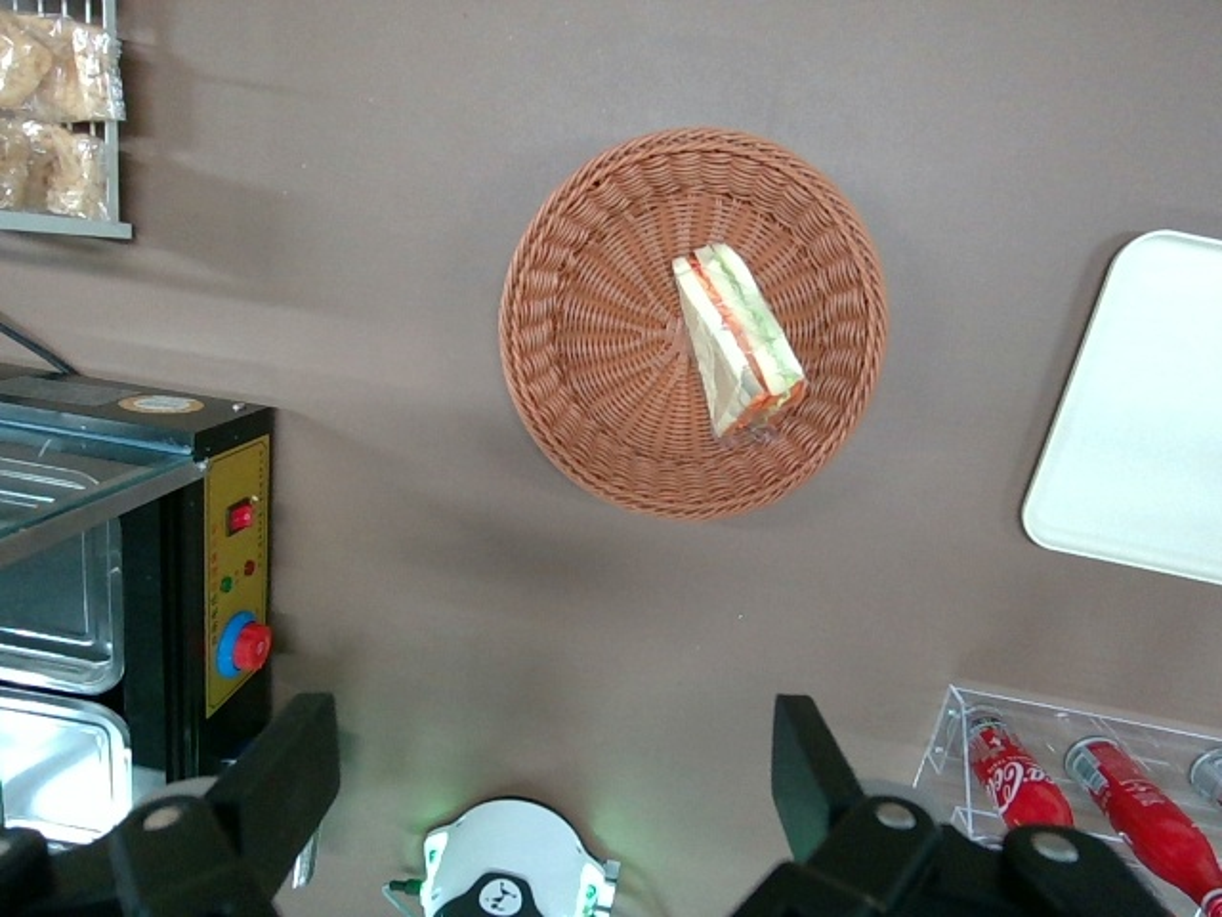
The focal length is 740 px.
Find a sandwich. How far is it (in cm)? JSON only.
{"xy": [734, 342], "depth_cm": 51.7}
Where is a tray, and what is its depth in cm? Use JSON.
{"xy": [1146, 421], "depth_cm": 60.5}
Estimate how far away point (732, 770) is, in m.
0.725
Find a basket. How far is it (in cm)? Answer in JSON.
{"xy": [592, 363], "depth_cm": 61.6}
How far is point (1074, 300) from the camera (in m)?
0.588
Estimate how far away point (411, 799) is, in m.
0.762
